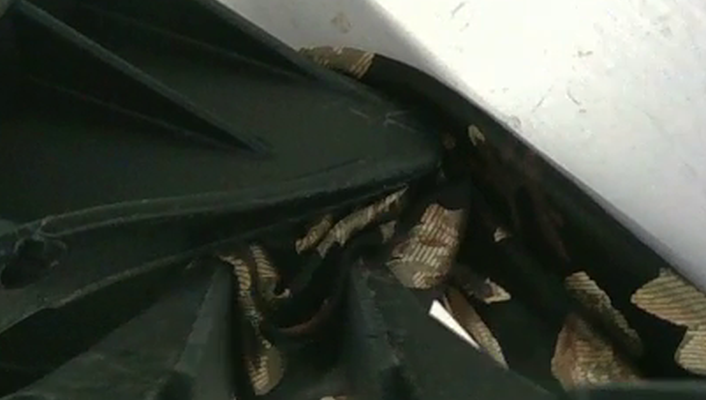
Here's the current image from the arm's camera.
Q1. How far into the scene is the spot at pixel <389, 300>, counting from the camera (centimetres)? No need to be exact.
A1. 11

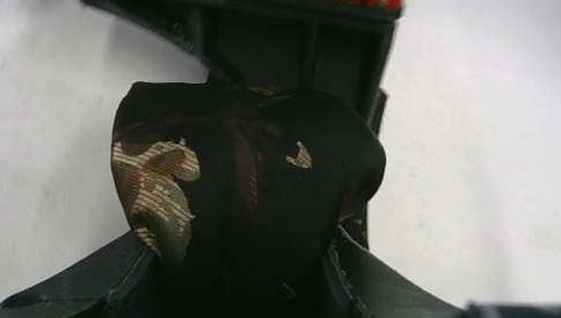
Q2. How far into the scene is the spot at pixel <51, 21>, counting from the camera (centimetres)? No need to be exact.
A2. 20

